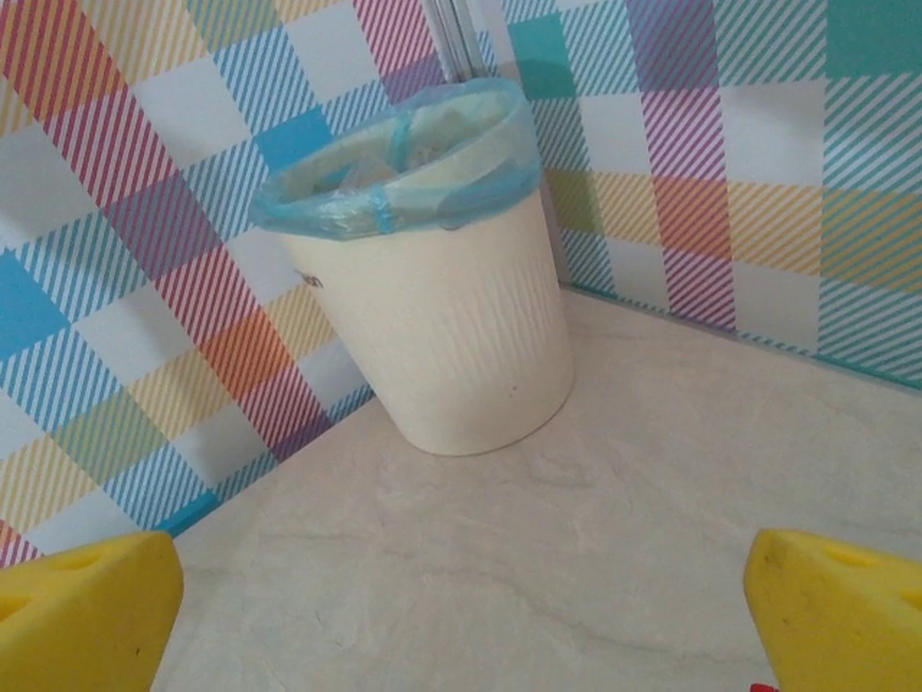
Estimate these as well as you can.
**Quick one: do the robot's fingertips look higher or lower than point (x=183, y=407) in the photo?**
lower

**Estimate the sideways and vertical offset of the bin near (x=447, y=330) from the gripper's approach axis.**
9 mm left and 131 mm down

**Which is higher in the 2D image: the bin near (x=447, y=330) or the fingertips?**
the bin near (x=447, y=330)

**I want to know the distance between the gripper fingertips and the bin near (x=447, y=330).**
402 mm

